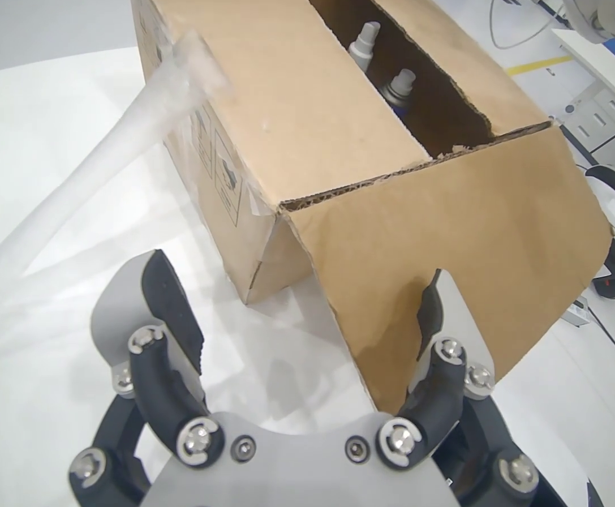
1. Depth to the spot at <504, 119>, please. (in cm)
around 20.7 centimeters
2. Say whether the spot at <157, 457> is located less than 11 centimeters from the camera that shot this.
no
3. Need the closer of the spot at <55, 144> and the spot at <54, 464> to the camera.
the spot at <54, 464>
4. What's the distance to the spot at <74, 358> from the camera position (cm)?
around 19.9 centimeters
5. Camera distance of the spot at <310, 153> (cm)?
around 13.7 centimeters
6. Could you estimate how far the spot at <585, 150> is from the camera (cm)?
around 206.7 centimeters
